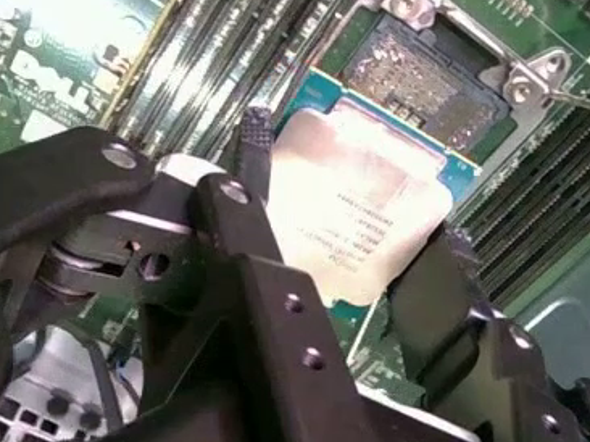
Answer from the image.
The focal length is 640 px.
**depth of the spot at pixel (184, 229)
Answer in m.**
Roughly 0.106 m.

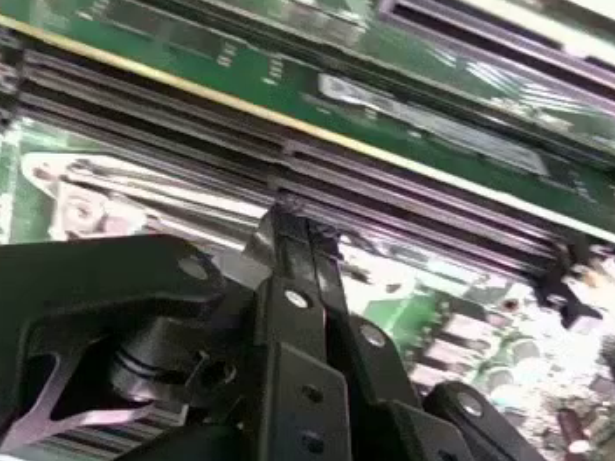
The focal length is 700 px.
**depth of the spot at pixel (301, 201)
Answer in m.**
Roughly 0.165 m.

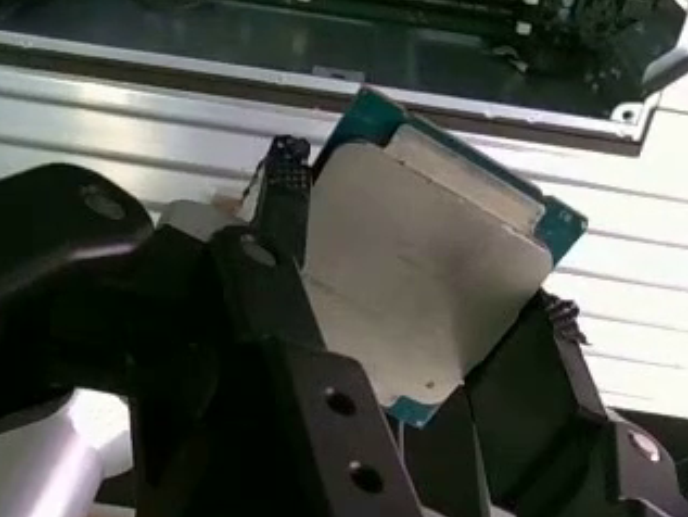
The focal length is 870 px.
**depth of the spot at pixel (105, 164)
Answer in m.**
Roughly 0.698 m.

